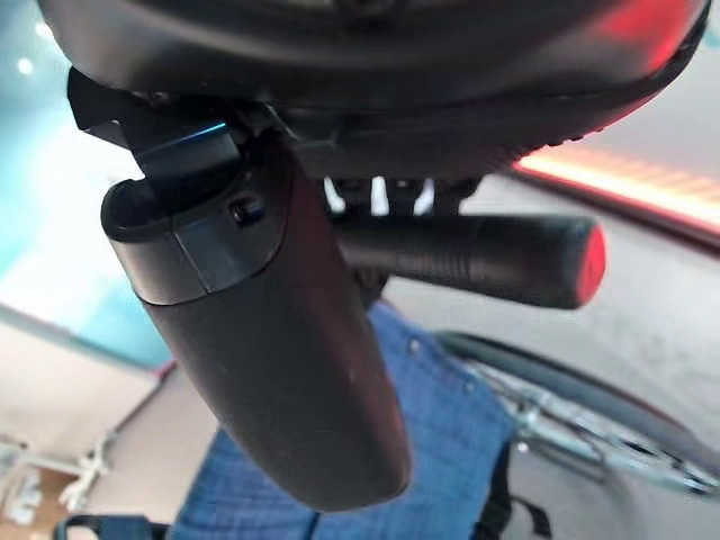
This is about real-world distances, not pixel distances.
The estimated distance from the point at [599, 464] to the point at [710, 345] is 0.291 m.
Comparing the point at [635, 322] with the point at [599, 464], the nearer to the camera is the point at [599, 464].
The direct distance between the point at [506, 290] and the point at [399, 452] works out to 0.060 m.
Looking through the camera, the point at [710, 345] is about 0.600 m away.
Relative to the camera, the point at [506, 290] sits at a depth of 0.111 m.
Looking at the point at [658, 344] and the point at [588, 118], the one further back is the point at [658, 344].
